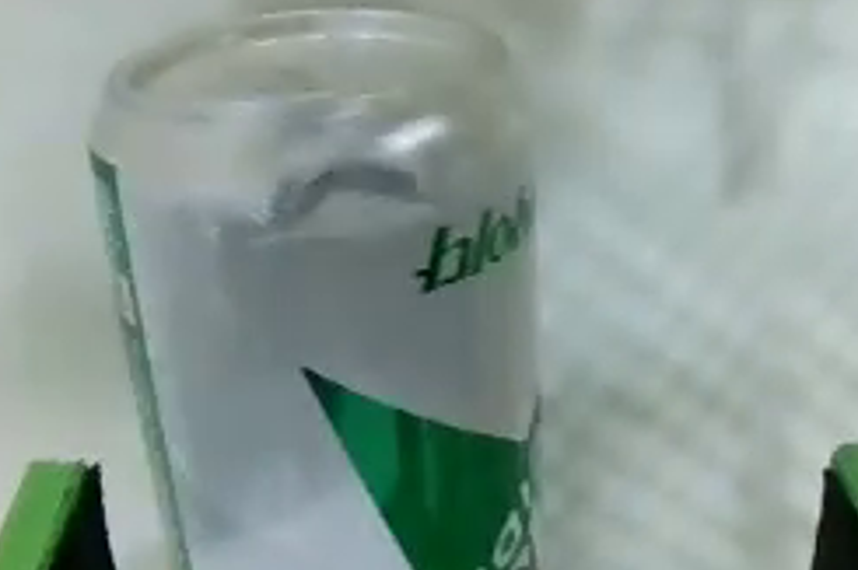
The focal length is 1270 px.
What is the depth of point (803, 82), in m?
0.180
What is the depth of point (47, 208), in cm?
18.0
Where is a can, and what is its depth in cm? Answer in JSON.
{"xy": [313, 169], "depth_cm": 13.0}
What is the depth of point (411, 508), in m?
0.142
